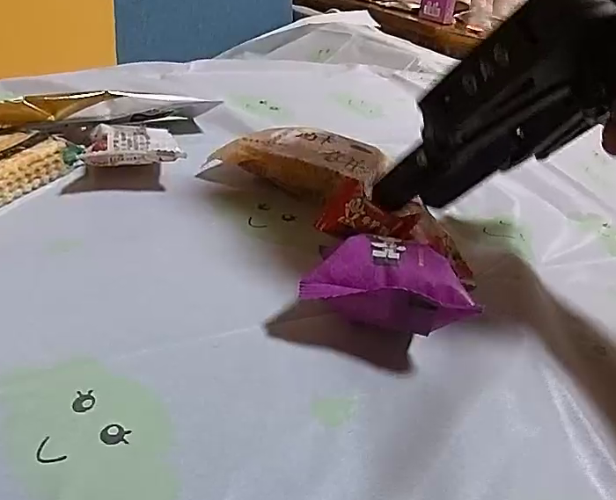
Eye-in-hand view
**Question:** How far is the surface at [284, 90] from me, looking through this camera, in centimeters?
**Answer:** Approx. 46 cm.

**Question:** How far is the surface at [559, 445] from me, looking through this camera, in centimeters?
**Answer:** Approx. 16 cm.

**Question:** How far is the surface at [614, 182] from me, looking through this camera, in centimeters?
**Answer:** Approx. 47 cm.

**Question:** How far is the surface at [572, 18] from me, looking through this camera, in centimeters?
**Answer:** Approx. 15 cm.

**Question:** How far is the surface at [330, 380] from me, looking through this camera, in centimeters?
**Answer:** Approx. 16 cm.

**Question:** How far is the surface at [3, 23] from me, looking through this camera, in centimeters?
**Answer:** Approx. 79 cm.

